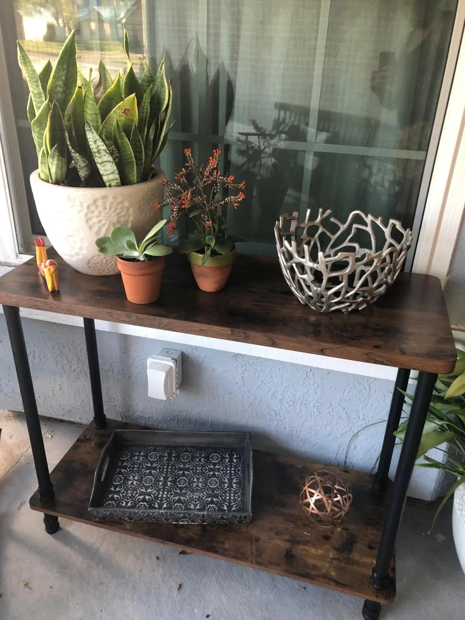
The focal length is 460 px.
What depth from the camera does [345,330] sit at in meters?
0.83

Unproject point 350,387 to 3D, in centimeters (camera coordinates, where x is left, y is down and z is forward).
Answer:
(-31, 20, 122)

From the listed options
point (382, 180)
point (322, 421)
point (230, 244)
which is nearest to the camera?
point (230, 244)

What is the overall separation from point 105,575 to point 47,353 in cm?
67

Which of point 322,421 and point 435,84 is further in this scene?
point 322,421

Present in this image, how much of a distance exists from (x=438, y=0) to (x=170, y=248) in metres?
0.72

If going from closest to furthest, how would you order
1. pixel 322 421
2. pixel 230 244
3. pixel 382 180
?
pixel 230 244 < pixel 382 180 < pixel 322 421

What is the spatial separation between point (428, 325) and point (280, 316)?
27cm

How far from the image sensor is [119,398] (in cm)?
148

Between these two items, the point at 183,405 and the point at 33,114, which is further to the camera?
the point at 183,405

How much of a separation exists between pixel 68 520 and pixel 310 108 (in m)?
1.23

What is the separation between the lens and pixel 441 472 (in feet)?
4.13

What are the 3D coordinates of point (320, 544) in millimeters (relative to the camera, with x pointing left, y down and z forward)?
(-206, 548, 1084)

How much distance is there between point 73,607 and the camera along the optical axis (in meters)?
1.08

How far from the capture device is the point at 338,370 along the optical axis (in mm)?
1196

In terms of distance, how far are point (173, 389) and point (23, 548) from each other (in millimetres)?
553

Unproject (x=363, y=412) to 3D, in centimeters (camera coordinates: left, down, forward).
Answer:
(-35, 27, 124)

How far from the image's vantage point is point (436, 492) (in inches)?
51.3

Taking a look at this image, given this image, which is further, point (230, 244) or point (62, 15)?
point (62, 15)

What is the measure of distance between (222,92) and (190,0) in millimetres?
201

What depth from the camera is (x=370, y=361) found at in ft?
2.56

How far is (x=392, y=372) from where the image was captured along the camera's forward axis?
114cm

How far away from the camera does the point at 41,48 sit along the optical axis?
3.82ft
